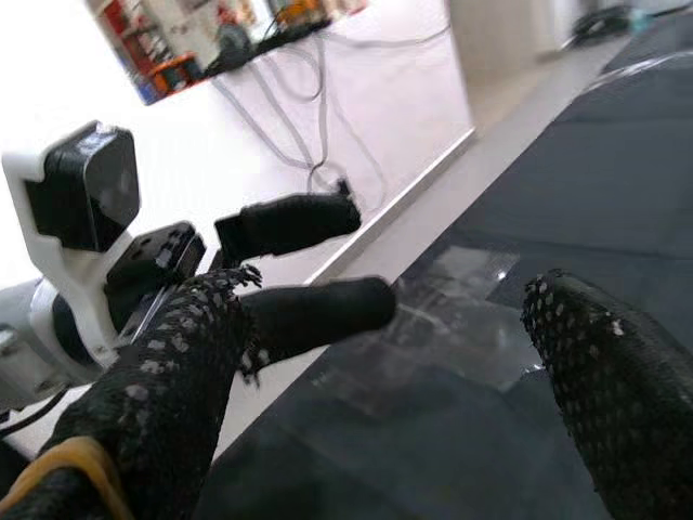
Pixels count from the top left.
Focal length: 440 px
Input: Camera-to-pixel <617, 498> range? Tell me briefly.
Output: The z-distance from the camera to pixel <617, 498> is 6.7 centimeters.
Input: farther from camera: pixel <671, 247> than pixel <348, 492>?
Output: yes
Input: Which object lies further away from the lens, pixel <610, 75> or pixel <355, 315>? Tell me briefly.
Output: Comparing pixel <610, 75> with pixel <355, 315>, the object at greater depth is pixel <610, 75>.
